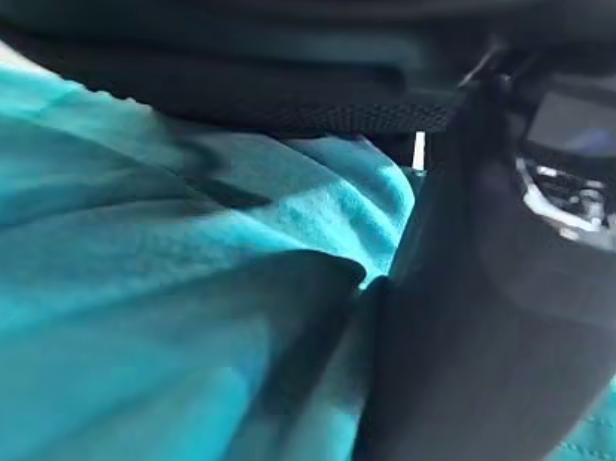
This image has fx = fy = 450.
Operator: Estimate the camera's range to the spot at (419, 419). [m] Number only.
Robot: 0.066
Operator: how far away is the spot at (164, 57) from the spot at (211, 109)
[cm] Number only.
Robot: 1.5
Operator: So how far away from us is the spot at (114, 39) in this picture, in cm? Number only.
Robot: 5.9
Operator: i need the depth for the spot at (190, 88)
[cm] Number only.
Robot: 6.8
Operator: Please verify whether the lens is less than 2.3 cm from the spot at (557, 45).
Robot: No.
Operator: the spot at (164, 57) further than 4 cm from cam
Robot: Yes.
